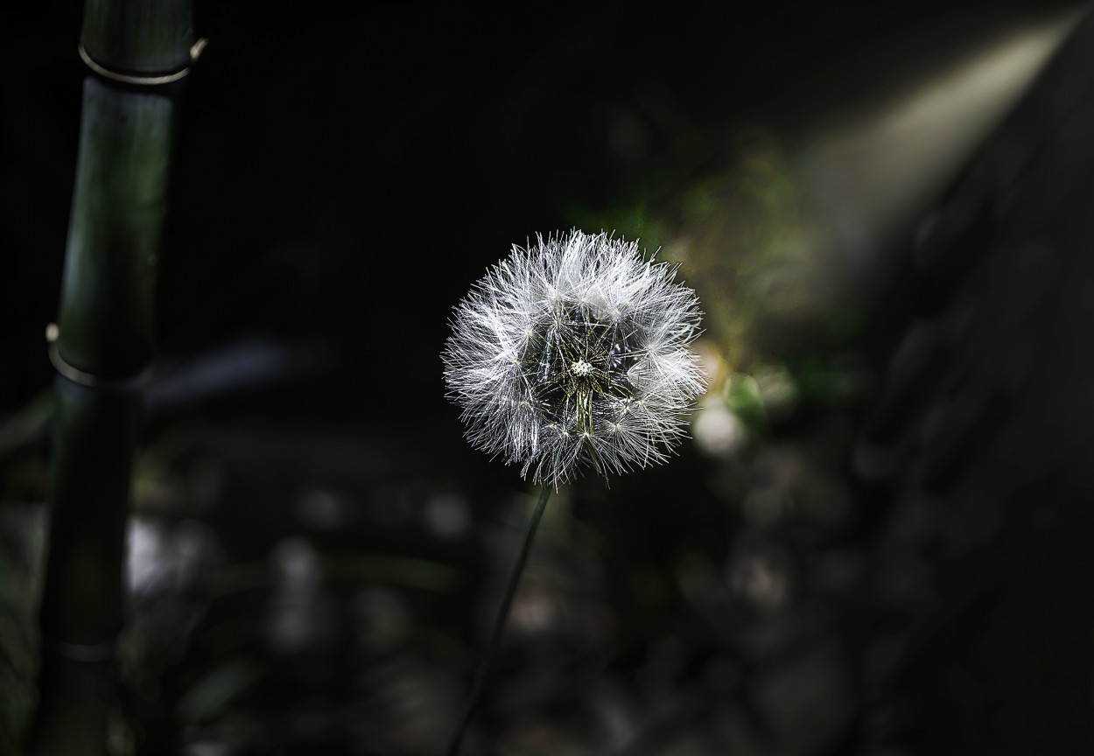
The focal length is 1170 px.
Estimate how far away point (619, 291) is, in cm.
21.4
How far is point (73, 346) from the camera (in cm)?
26.2
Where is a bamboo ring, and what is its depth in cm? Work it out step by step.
Position in the image: (138, 78)
Opposite edges: (87, 66), (197, 58)
Size in the image = sqrt((197 - 87)**2 + (66 - 58)**2) = 110 px
Actual size ~ 2.2 cm
Distance from the camera = focal length * actual size / size in the image = 1170 * 2.2 / 110 = 23.4 cm
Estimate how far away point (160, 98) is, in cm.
24.0
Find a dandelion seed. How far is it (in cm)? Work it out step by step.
Position in the image: (576, 358)
Opposite edges: (449, 388), (698, 327)
Size in the image = sqrt((698 - 449)**2 + (388 - 327)**2) = 256 px
Actual size ~ 4.7 cm
Distance from the camera = focal length * actual size / size in the image = 1170 * 4.7 / 256 = 21.5 cm
